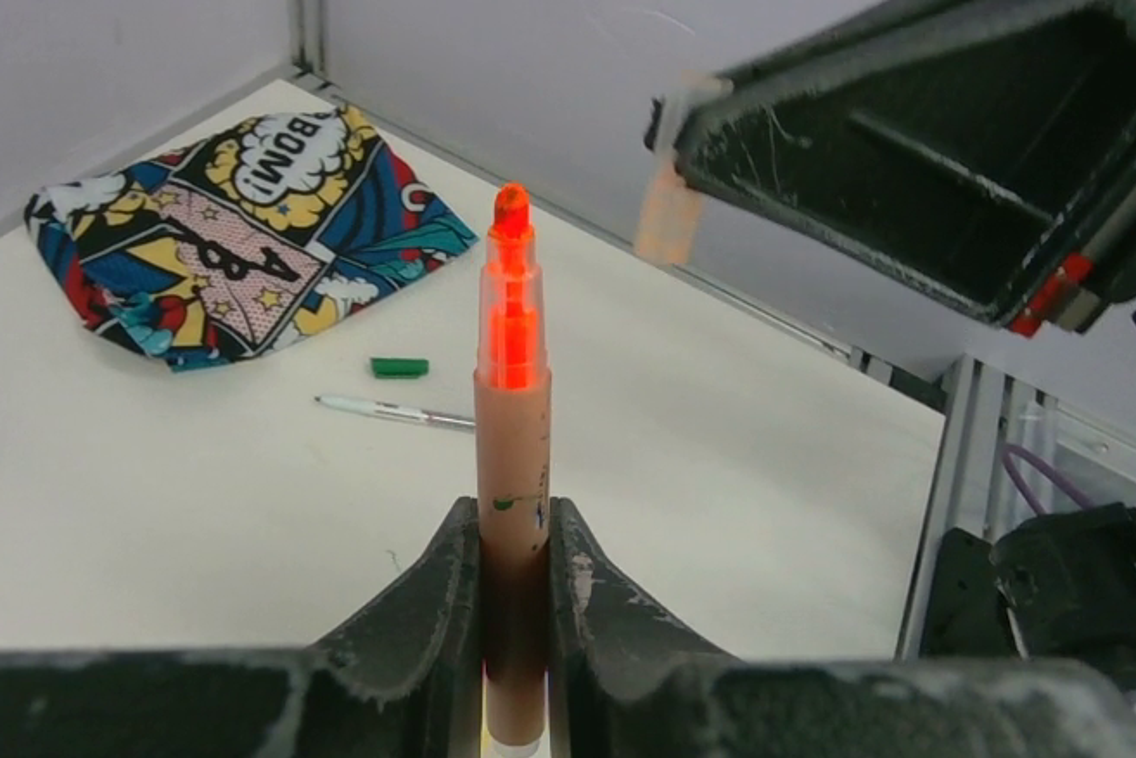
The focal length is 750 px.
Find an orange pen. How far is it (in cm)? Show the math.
Location: (514, 416)
Endpoints: (478, 469), (548, 469)
Span in the image = 548 − 478 = 70 px
Physical span ≈ 1.0 cm
Distance = focal length × physical span ÷ span in the image = 750 × 1.0 ÷ 70 = 10.7 cm
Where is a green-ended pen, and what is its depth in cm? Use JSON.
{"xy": [388, 411], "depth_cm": 51.9}
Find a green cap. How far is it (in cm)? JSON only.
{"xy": [398, 367], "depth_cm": 54.0}
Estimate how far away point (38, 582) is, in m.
0.413
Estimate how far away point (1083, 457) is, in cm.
63.2
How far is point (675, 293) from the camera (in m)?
0.658
